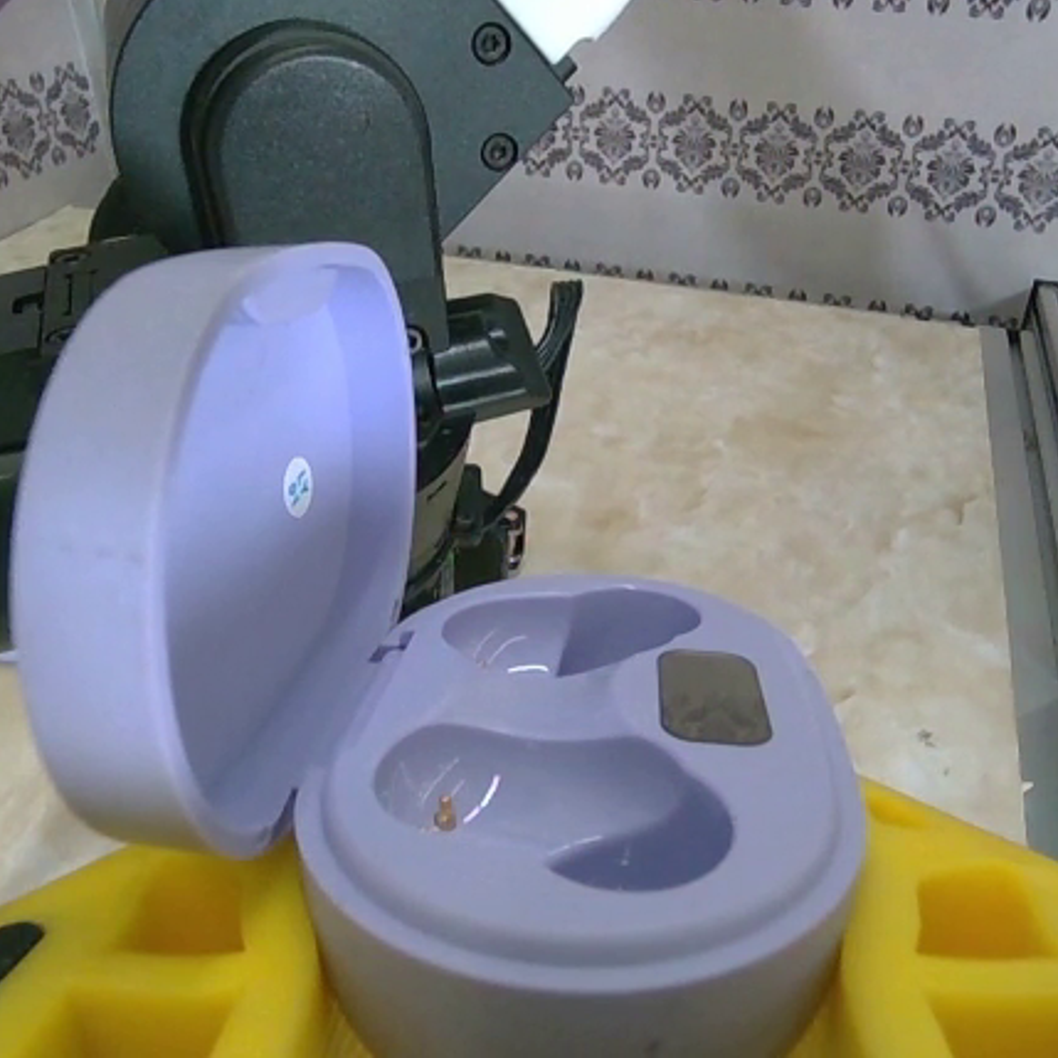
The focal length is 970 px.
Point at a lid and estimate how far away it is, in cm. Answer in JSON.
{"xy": [213, 521], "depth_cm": 7.5}
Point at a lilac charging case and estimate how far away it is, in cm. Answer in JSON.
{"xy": [565, 797], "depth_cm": 7.2}
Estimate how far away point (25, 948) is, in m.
0.06
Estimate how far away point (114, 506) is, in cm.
5.3
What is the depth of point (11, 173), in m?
0.73
